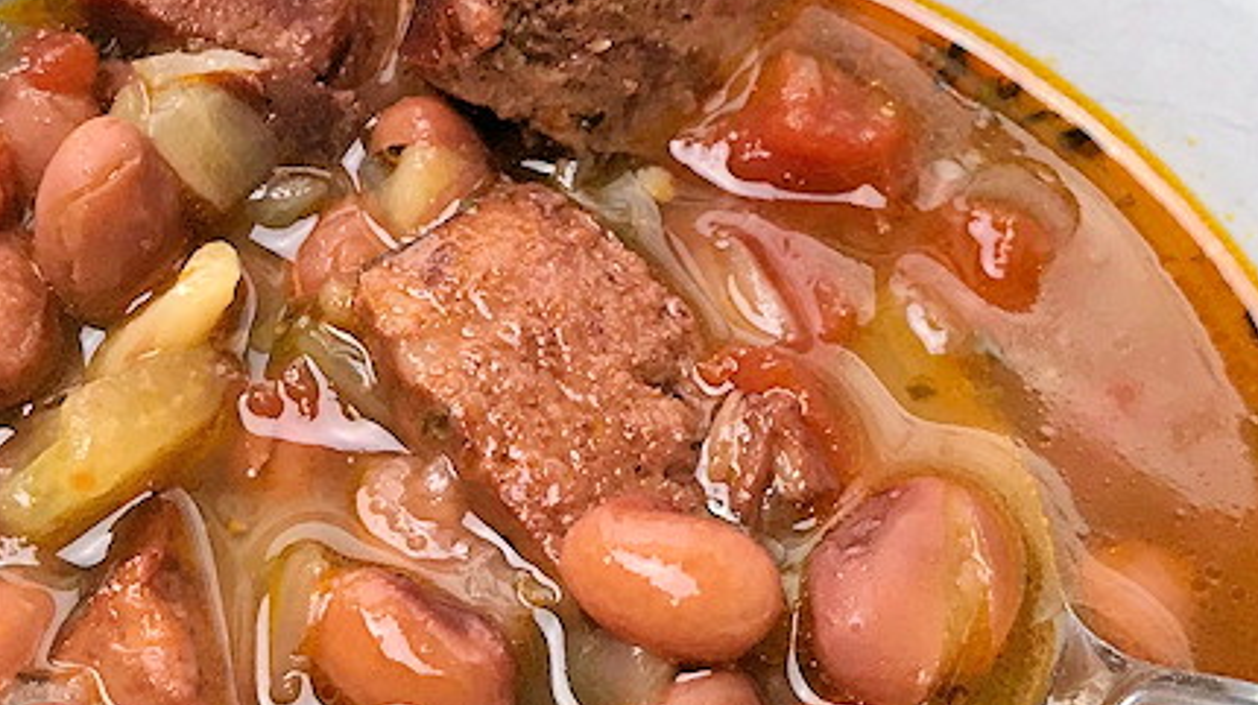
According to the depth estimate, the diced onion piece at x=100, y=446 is 224 millimeters from the camera.
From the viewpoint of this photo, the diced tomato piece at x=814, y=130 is 240 millimeters away.
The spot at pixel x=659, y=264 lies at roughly 240 millimeters from the camera.
